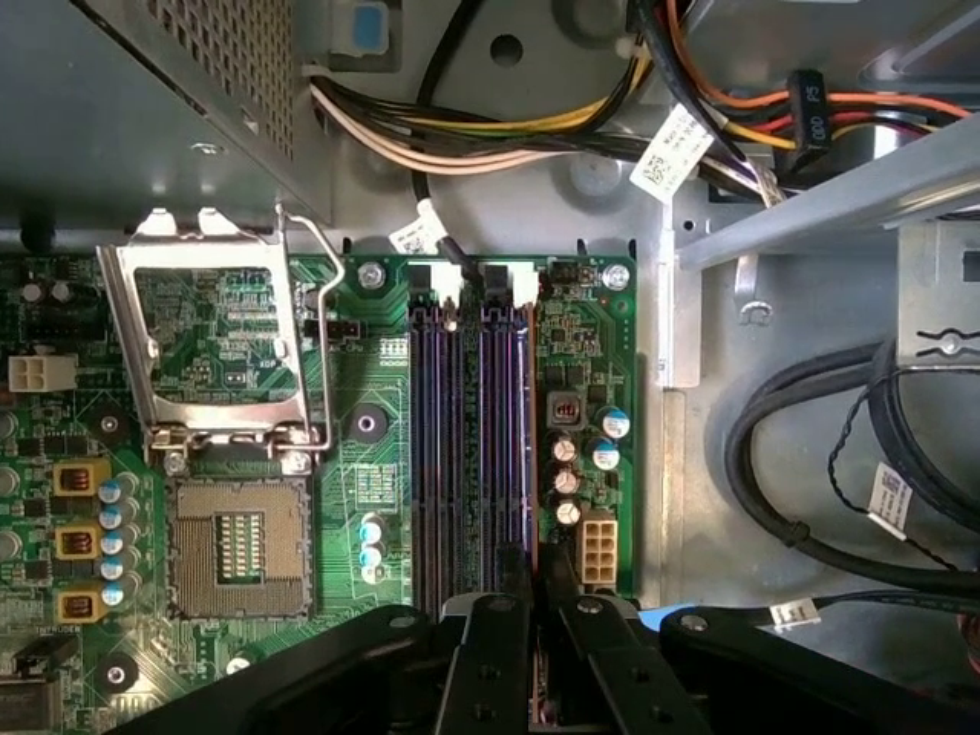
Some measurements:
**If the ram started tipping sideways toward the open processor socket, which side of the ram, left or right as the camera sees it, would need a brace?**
left

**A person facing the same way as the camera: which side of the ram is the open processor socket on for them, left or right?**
left

